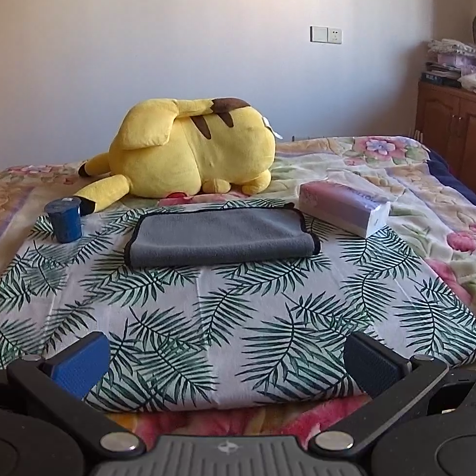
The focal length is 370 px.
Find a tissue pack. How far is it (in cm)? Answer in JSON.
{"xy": [343, 208], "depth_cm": 61.7}
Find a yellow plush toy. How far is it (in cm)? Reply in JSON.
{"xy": [192, 150], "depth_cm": 79.1}
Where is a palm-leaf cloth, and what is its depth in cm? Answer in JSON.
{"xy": [226, 313], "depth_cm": 44.4}
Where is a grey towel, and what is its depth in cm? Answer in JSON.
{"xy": [221, 238], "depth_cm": 58.9}
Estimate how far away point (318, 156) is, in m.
1.04
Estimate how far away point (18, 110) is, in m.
1.58
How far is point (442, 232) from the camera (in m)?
0.67
